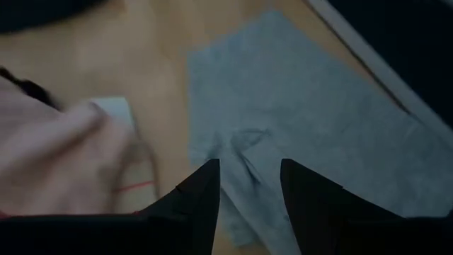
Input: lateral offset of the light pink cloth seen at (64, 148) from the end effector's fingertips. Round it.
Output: 12 centimeters to the left or so.
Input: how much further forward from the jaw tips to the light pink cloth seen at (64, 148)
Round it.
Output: 4 centimeters forward.
